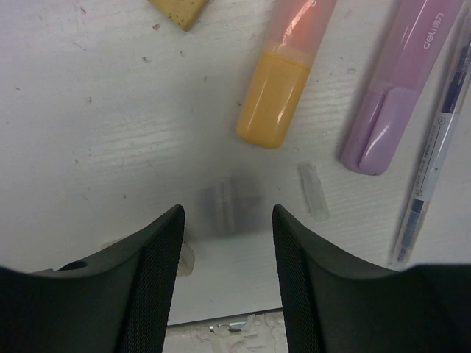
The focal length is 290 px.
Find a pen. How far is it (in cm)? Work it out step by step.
Location: (444, 126)
Endpoints: (429, 136), (450, 143)
Apparent span = √((450 − 429)² + (143 − 136)²) = 22 px
Physical span ≈ 1.1 cm
Depth = focal length × physical span / apparent span = 290 × 1.1 / 22 = 14.5 cm
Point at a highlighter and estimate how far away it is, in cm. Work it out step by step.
Location: (299, 21)
Endpoints: (259, 58), (308, 77)
Apparent span = √((308 − 259)² + (77 − 58)²) = 53 px
Physical span ≈ 2.3 cm
Depth = focal length × physical span / apparent span = 290 × 2.3 / 53 = 12.6 cm
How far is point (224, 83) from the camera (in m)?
0.142
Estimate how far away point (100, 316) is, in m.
0.063
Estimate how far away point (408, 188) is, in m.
0.164
